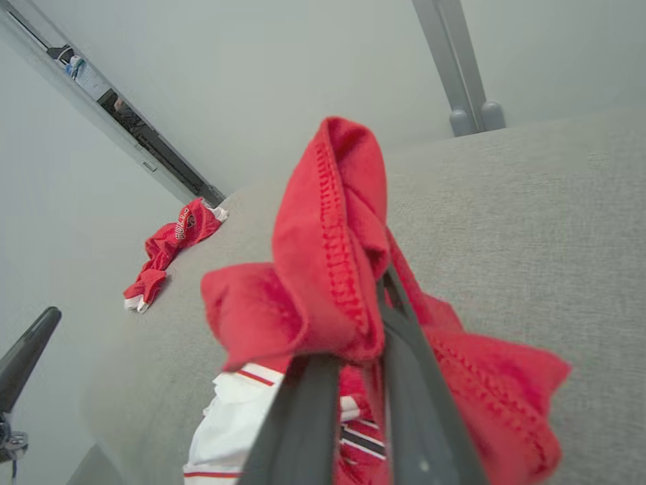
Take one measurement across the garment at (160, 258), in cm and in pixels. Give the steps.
True size: about 20.8 cm
Opposite edges: (124, 300), (206, 207)
Size in the image = sqrt((206 - 124)^2 + (300 - 207)^2) = 124 px
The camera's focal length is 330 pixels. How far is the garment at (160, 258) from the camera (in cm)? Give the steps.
Depth = focal length * true size / size in the image = 330 * 20.8 / 124 = 55.4 cm
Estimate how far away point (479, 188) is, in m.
0.330
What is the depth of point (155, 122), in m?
1.157
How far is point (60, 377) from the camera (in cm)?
80.7
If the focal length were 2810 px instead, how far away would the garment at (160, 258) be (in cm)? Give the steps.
Depth = focal length * true size / size in the image = 2810 * 20.8 / 124 = 471.4 cm
